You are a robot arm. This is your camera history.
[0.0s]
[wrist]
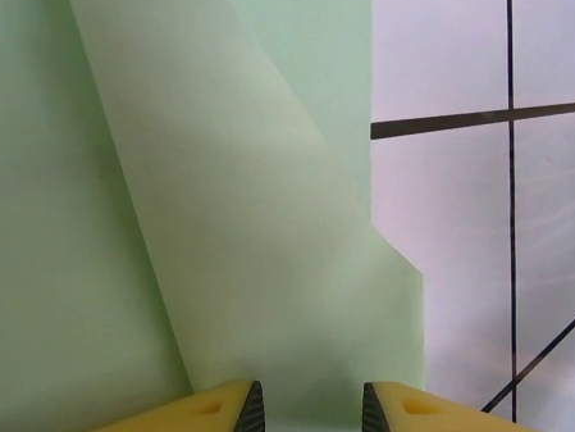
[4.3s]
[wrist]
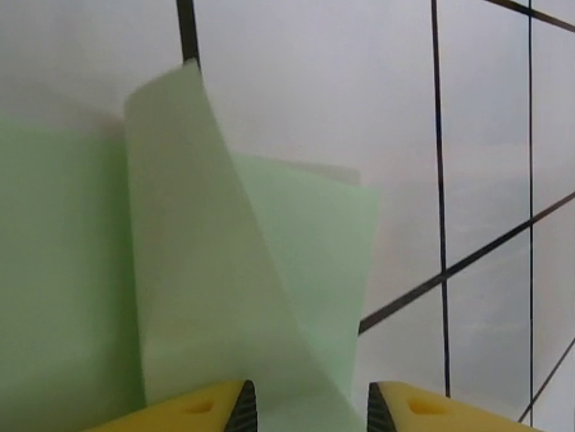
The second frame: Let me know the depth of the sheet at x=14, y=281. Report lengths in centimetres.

7.3

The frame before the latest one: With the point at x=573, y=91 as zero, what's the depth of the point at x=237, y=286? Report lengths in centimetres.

-11.7

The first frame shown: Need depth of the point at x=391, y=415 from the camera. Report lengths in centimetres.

7.4

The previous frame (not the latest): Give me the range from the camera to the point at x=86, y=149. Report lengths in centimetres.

7.5

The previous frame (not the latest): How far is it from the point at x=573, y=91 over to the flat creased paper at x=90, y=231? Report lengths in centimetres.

20.9

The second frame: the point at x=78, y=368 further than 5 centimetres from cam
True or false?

True.

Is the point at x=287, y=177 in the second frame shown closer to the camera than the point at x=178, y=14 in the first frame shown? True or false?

False.

